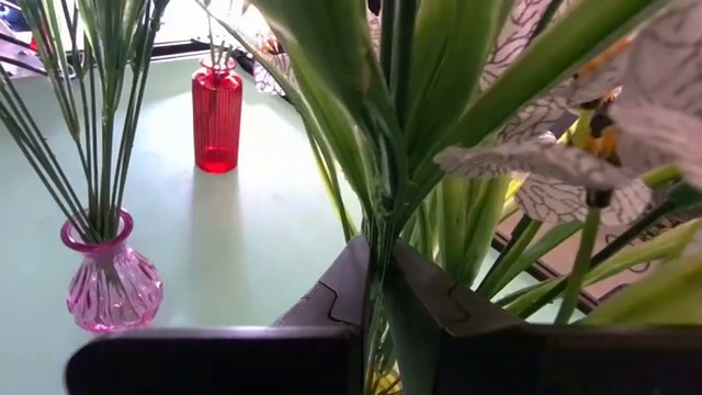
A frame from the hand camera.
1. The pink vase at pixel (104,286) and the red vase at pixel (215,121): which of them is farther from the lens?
The red vase
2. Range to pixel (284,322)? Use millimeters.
59 millimeters
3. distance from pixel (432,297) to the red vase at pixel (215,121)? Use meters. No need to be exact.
0.38 meters
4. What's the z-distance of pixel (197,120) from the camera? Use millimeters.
402 millimeters
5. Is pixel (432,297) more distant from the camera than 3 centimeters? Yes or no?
Yes
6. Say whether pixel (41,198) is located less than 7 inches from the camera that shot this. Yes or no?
No
